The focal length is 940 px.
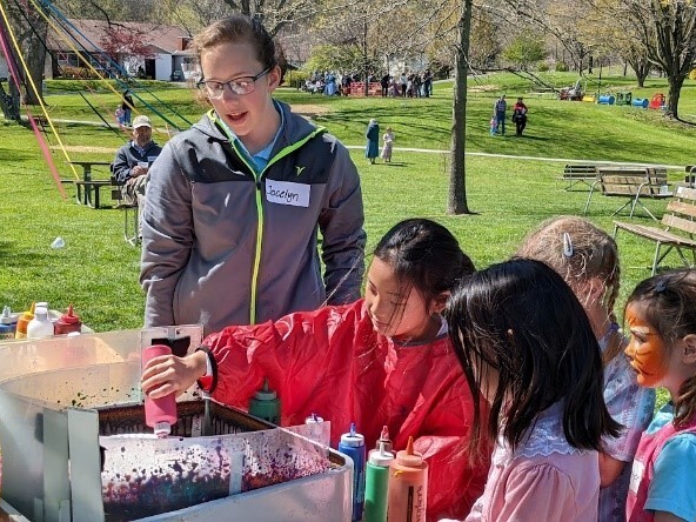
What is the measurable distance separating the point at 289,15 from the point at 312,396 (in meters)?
16.3

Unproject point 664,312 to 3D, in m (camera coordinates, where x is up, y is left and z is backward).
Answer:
(-0.11, -0.70, -2.05)

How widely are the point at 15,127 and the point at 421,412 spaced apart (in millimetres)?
29501

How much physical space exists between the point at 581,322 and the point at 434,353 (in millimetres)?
534

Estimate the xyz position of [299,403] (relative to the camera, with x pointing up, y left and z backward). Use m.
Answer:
(-0.33, 0.11, -2.17)

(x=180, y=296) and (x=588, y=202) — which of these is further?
(x=588, y=202)

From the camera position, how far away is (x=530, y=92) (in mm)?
45844

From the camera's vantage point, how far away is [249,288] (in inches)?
104

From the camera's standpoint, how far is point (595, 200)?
17824mm

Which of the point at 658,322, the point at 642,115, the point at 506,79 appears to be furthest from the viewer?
the point at 506,79

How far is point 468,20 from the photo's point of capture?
1370 centimetres

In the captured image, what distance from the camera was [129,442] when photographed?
158 centimetres

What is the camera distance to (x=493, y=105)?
37264 mm

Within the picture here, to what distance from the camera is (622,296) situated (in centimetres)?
750

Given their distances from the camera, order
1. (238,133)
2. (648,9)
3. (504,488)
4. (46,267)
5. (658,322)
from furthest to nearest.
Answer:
(648,9), (46,267), (238,133), (658,322), (504,488)

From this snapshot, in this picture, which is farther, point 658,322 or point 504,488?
point 658,322

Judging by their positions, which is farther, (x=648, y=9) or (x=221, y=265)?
(x=648, y=9)

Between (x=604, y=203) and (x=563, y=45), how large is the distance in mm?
4484

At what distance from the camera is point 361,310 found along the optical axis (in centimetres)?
228

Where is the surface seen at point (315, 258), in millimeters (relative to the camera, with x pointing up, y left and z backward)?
(9, 97, -2816)

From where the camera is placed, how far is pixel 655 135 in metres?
32.4

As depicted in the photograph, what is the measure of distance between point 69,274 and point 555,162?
65.2ft

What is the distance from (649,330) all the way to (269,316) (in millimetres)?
1096
